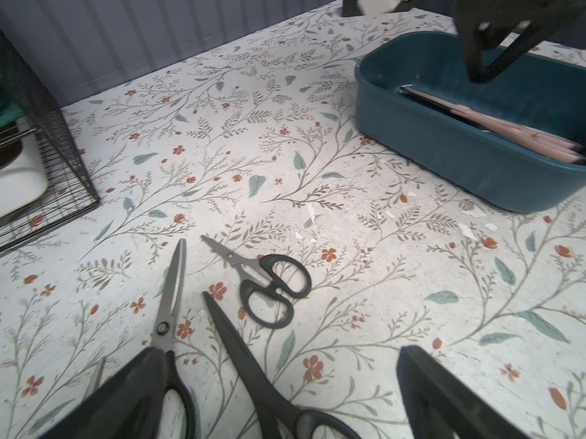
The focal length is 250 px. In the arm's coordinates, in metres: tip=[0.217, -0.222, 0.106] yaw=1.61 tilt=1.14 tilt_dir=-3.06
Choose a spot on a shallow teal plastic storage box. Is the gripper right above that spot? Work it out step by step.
Shallow teal plastic storage box: at (560, 98)
Where the gripper would land: (290, 388)
Gap right in the picture: about 0.299 m
Gap up in the picture: about 0.239 m
Picture right, in the arm's axes = (cos(yaw), sin(yaw)) = (cos(1.61), sin(1.61)) = (-0.039, 0.999)
Picture up, in the arm's axes = (-sin(yaw), cos(yaw)) = (-0.999, -0.039)
Move = gap right * picture right + gap up * picture up = 0.299 * (-0.039, 0.999) + 0.239 * (-0.999, -0.039) = (-0.250, 0.289) m
Goal = tip + move = (0.217, -0.222) + (-0.250, 0.289) = (-0.033, 0.067) m
Distance to move = sqrt((-0.250)^2 + 0.289^2) = 0.382 m
Lined up (within 0.02 m)? 0.382 >= 0.02, so no
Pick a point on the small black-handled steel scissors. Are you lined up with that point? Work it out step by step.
Small black-handled steel scissors: at (262, 264)
Where the gripper would land: (290, 388)
Gap right in the picture: about -0.023 m
Gap up in the picture: about 0.087 m
Picture right, in the arm's axes = (cos(yaw), sin(yaw)) = (cos(1.61), sin(1.61)) = (-0.039, 0.999)
Picture up, in the arm's axes = (-sin(yaw), cos(yaw)) = (-0.999, -0.039)
Move = gap right * picture right + gap up * picture up = -0.023 * (-0.039, 0.999) + 0.087 * (-0.999, -0.039) = (-0.086, -0.026) m
Goal = tip + move = (0.217, -0.222) + (-0.086, -0.026) = (0.131, -0.248) m
Distance to move = sqrt((-0.086)^2 + (-0.026)^2) = 0.090 m
Lined up (within 0.02 m)? 0.090 >= 0.02, so no
